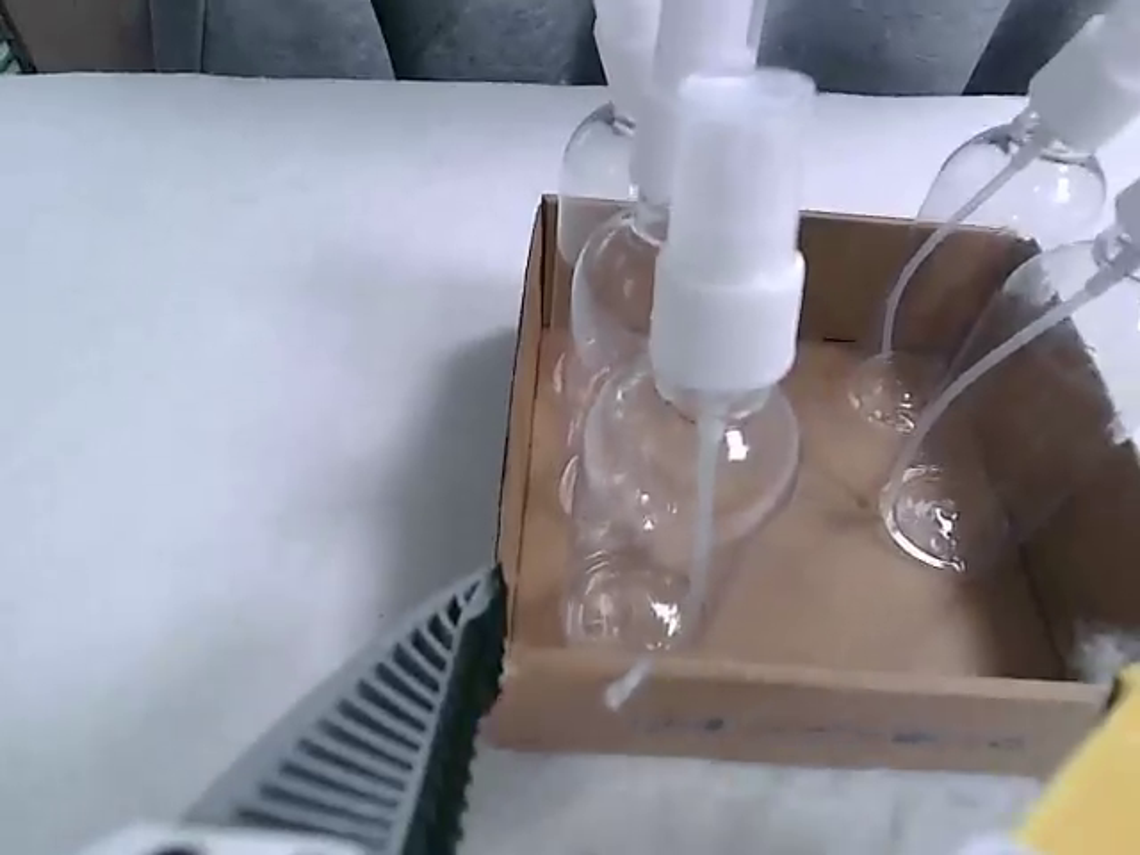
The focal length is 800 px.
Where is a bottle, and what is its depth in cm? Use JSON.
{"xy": [1026, 177], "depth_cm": 19.1}
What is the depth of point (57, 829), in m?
0.184
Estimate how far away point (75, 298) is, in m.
0.290
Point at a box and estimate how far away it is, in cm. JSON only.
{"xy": [845, 654], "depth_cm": 22.0}
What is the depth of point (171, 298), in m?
0.292
